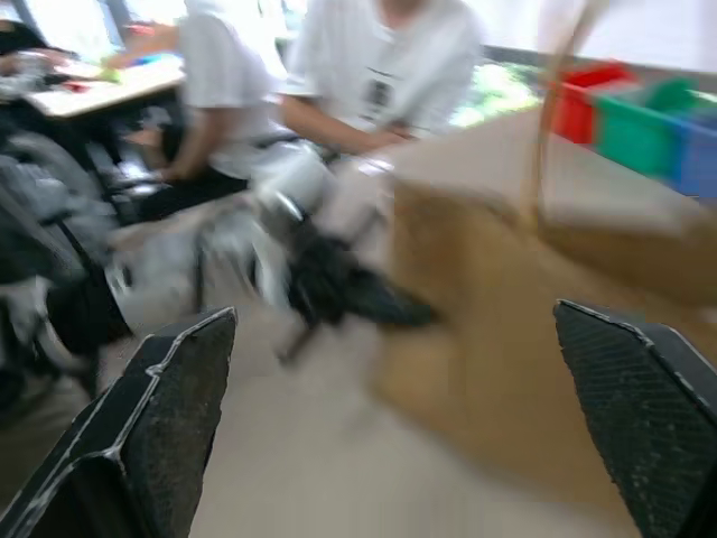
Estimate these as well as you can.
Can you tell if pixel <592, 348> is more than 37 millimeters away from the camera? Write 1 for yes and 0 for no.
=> 1
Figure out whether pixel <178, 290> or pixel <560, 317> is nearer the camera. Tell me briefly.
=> That's pixel <560, 317>.
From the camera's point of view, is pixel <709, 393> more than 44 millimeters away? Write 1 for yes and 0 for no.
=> 1
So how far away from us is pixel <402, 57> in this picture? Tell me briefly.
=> Approximately 884 millimeters.
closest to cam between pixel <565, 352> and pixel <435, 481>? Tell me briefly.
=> That's pixel <565, 352>.
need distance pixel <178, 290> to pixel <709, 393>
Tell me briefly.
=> The distance is about 364 millimeters.
